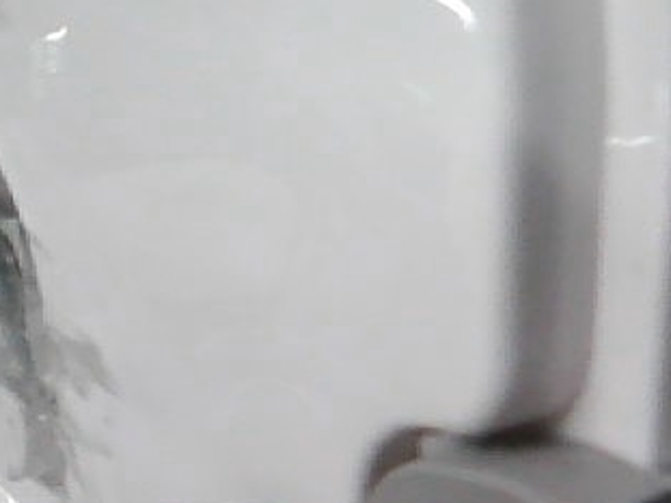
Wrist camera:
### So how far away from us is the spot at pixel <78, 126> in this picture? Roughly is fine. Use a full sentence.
Along the camera's viewing axis, the spot at pixel <78, 126> is 12 cm out.

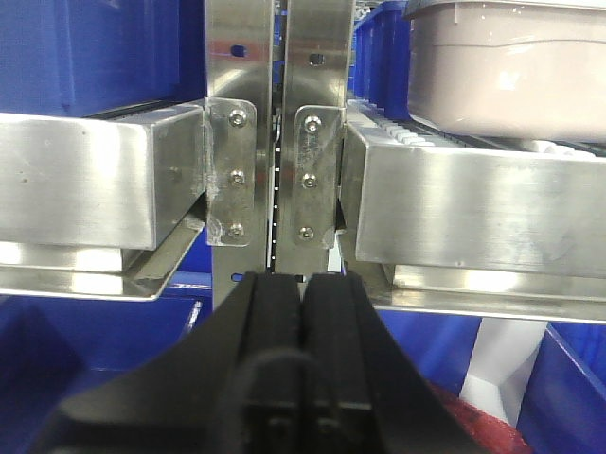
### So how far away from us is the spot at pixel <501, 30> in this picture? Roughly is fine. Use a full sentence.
Along the camera's viewing axis, the spot at pixel <501, 30> is 45 cm out.

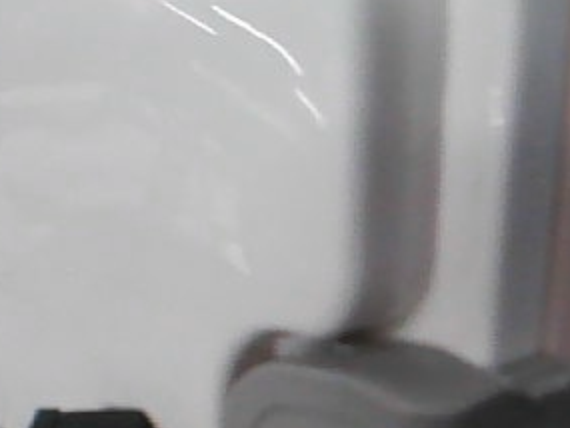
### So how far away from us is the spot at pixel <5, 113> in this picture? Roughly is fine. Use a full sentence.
Along the camera's viewing axis, the spot at pixel <5, 113> is 12 cm out.

